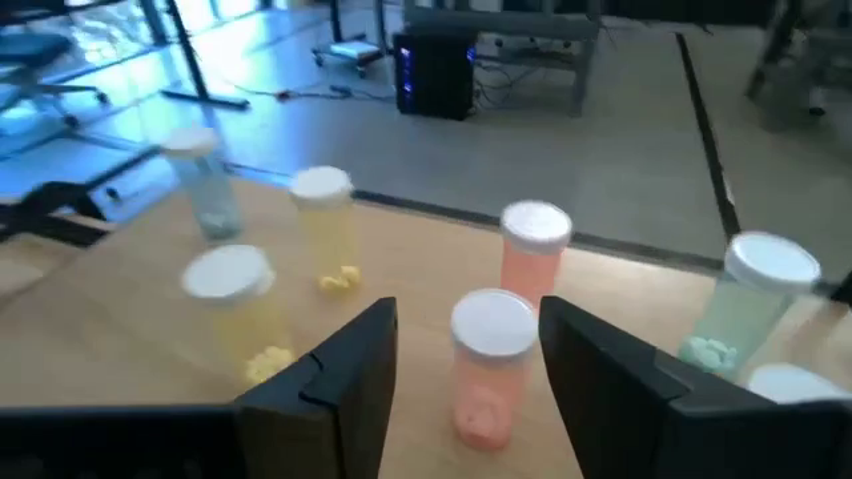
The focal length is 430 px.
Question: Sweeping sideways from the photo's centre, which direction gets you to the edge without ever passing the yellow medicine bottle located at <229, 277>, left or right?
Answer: right

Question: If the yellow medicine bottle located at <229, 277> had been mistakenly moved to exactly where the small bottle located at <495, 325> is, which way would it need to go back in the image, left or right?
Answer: left

